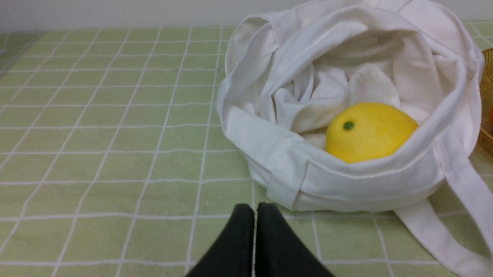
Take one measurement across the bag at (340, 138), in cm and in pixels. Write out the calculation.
Actual size ~ 16.8 cm
Opposite edges: (228, 138), (477, 138)
Size in pixels = 477 - 228 = 249 px
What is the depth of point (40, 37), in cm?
53.7
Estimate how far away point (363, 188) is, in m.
0.22
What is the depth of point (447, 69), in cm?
25.9
